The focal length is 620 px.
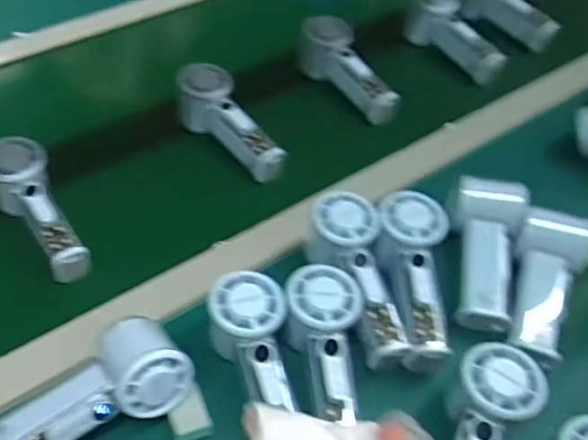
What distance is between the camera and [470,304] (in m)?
0.55

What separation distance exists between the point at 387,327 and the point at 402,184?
0.21 m

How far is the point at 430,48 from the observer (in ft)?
2.80

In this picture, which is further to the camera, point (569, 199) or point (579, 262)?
point (569, 199)

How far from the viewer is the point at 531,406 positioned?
1.490 feet

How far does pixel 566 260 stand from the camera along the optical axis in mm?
565

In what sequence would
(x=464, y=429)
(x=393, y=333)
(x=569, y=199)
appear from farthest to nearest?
(x=569, y=199) > (x=393, y=333) > (x=464, y=429)

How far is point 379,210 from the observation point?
21.96 inches

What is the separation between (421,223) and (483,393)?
0.515 feet

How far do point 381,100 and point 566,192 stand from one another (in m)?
0.22

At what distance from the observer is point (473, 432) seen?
44.6 centimetres

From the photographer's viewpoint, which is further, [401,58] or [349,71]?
[401,58]

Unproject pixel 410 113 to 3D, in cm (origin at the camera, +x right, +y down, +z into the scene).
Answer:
(15.7, -14.6, 89.6)

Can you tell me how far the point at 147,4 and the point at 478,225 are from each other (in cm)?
56.9

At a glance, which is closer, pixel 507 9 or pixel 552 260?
pixel 552 260

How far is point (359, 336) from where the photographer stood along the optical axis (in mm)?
515

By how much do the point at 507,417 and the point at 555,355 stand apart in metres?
0.10

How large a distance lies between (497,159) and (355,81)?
0.756 ft

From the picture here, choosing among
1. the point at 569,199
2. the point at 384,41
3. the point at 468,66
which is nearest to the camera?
the point at 569,199

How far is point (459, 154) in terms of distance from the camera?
0.67 metres

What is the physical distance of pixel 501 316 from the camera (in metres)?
0.54

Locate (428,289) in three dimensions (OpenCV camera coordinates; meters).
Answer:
(0.108, 0.058, 0.525)

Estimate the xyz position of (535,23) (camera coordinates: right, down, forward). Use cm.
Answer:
(30.0, -24.6, 84.7)
